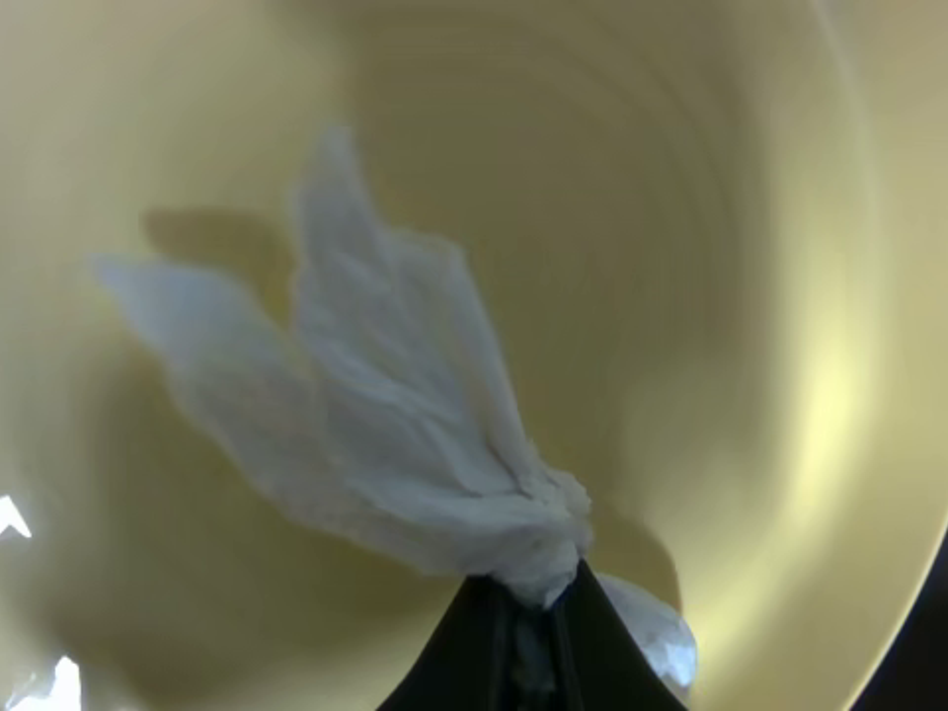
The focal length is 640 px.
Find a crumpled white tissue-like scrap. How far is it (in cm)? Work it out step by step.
Pixel: (382, 423)
Edge pixels: (249, 479), (491, 329)
Size in pixels = √((491 − 249)² + (479 − 329)²) = 285 px
True size ≈ 4.1 cm
Distance from the camera = focal length × true size ÷ size in pixels = 640 × 4.1 ÷ 285 = 9.2 cm
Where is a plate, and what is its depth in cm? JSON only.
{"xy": [775, 237], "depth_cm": 11.5}
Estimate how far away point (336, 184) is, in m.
0.089
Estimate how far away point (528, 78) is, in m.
0.098
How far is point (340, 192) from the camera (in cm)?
8.9
